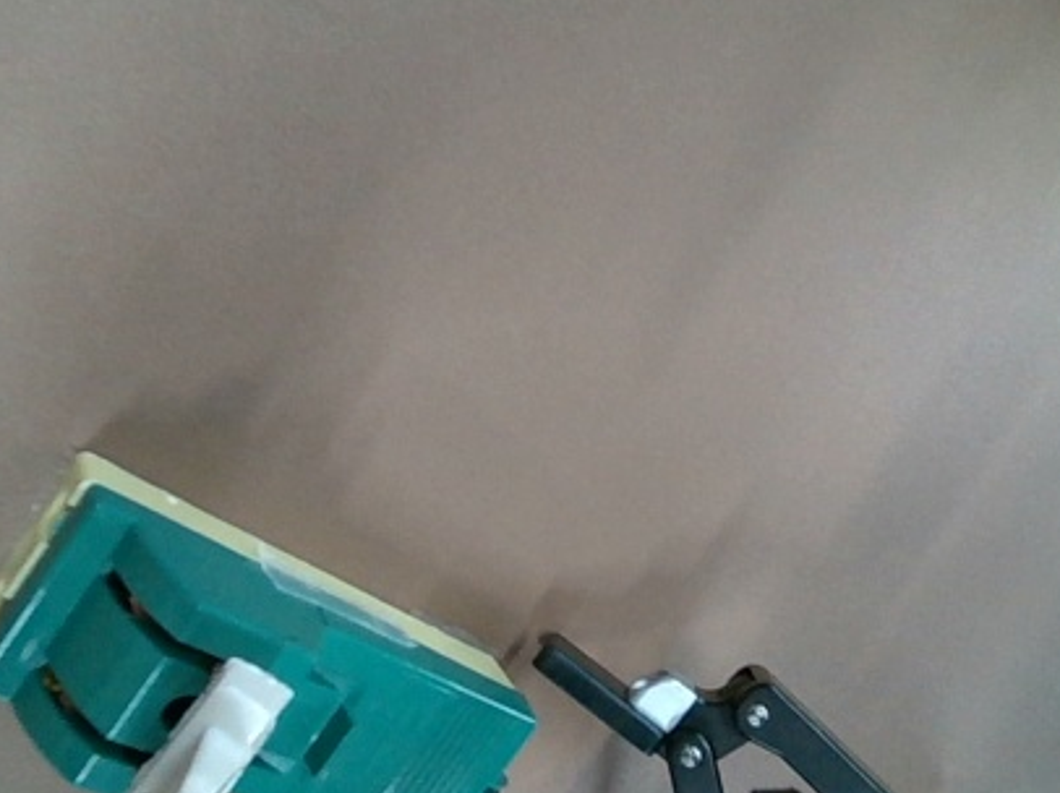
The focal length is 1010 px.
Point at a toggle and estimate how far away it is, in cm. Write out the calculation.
Pixel: (215, 765)
Edges: (171, 737), (235, 786)
Size in the image = sqrt((235 - 171)^2 + (786 - 737)^2) = 81 px
True size ≈ 1.3 cm
Depth = focal length * true size / size in the image = 1010 * 1.3 / 81 = 16.2 cm
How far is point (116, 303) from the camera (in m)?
0.196
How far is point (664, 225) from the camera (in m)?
0.245
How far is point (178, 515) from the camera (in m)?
0.205
